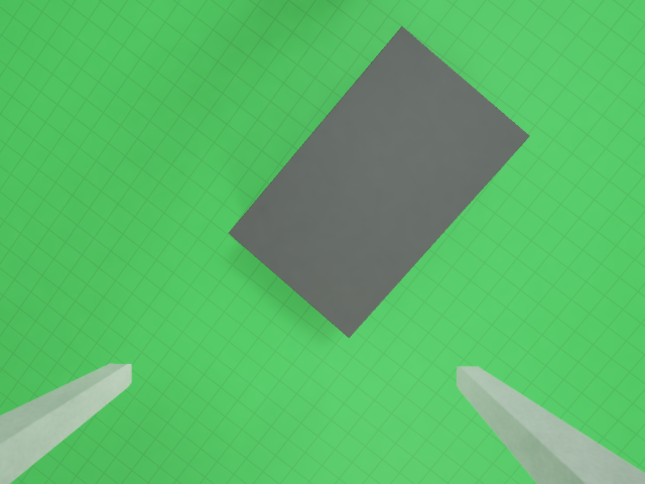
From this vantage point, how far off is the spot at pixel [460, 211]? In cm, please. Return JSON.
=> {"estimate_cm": 19.8}
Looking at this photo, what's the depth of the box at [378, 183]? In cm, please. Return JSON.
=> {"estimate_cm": 19.9}
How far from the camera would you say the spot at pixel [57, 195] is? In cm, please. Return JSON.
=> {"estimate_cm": 26.4}
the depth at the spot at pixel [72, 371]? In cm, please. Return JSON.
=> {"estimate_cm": 27.0}
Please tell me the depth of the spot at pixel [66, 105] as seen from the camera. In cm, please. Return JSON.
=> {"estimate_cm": 26.0}
